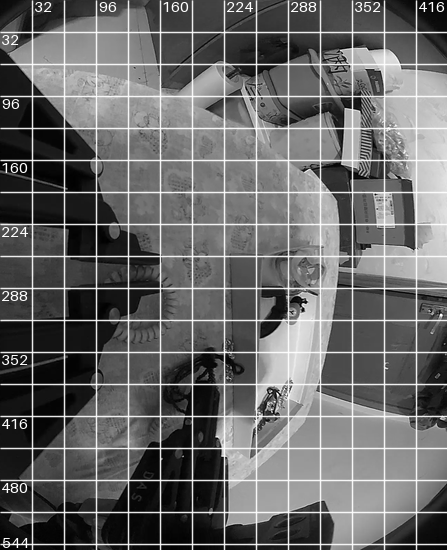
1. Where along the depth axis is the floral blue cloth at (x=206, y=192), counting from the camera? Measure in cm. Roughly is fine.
16 centimeters.
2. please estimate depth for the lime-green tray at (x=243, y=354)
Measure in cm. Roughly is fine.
18 centimeters.
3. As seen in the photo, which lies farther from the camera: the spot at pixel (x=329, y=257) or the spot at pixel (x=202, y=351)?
The spot at pixel (x=329, y=257).
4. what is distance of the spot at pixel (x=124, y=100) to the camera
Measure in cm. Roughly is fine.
10 centimeters.
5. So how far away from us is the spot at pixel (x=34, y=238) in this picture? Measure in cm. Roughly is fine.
8 centimeters.
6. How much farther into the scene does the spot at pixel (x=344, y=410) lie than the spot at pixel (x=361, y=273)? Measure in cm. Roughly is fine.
21 centimeters.
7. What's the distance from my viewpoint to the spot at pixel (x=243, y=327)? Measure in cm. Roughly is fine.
18 centimeters.
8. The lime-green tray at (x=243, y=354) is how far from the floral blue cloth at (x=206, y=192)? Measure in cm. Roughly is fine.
14 centimeters.
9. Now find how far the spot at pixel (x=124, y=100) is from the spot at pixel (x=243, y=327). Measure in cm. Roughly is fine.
20 centimeters.
